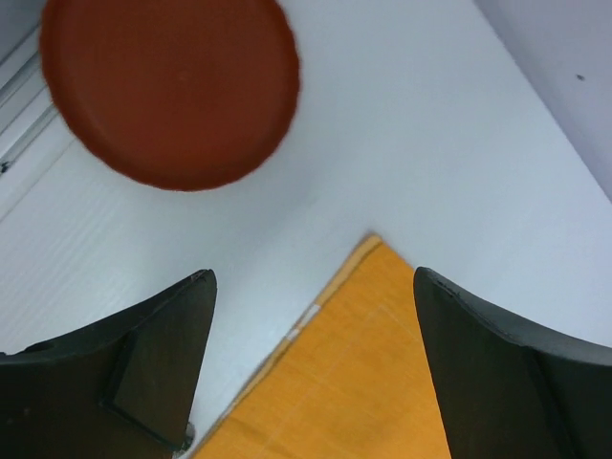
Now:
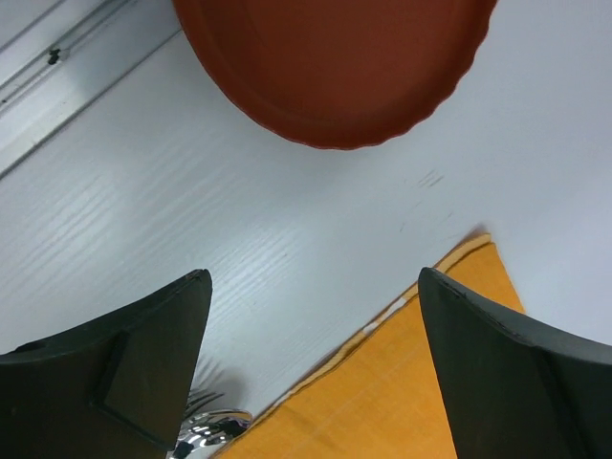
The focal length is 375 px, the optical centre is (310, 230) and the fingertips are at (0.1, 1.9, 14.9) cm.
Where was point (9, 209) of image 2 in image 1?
out of view
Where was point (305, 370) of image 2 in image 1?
[243, 382]
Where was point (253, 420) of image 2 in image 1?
[205, 434]
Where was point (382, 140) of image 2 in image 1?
[259, 164]
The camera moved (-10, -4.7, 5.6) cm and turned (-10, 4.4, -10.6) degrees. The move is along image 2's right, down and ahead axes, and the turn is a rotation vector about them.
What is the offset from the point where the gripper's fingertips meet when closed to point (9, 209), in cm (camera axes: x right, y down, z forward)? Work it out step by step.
Same point in image 1: out of view, so can't triangulate
Depth ≈ 18.1 cm
Right of the camera ≈ -14.8 cm
Down from the camera ≈ -1.0 cm
Offset = (right, down, depth) − fingertips = (-14.8, -1.0, 18.1) − (0.1, 1.9, 14.9) = (-14.9, -2.9, 3.2) cm
Would the fingertips close on that exact spot? no
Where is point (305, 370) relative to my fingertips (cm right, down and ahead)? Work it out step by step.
Same point in image 1: (243, 382)
Lens distortion: small
Corrected for the turn = (243, 382) rotated by (10, -4.4, 10.6) degrees = (197, 296)
Shift in x = 197 − 305 = -108 px
Pixels from centre = 197 − 310 = -113 px
Depth = (focal length × move right − pixels from centre × move ahead) / shift = (375 × (-10) − (-113) × 5.6) / (-108) = (-3750 − (-632.8)) / (-108) = -3117.2 / (-108) = 28.9 cm
Right of the camera = (x − centre x) × depth / focal length = (305 − 310) × 28.9 / 375 = -0.4 cm
Down from the camera = (y − centre y) × depth / focal length = (370 − 230) × 28.9 / 375 = 10.8 cm
Offset = (right, down, depth) − fingertips = (-0.4, 10.8, 28.9) − (0.1, 1.9, 14.9) = (-0.5, 8.9, 14.0) cm
Would the fingertips close on that exact spot? no
